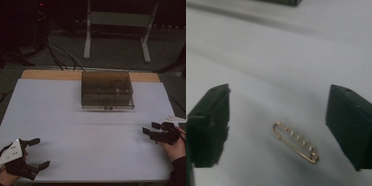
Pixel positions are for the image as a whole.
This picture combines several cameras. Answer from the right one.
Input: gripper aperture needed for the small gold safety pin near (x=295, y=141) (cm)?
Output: 1.2 cm
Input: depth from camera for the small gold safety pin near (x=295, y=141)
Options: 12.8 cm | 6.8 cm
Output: 12.8 cm
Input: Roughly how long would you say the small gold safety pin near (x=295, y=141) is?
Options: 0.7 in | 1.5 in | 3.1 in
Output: 1.5 in
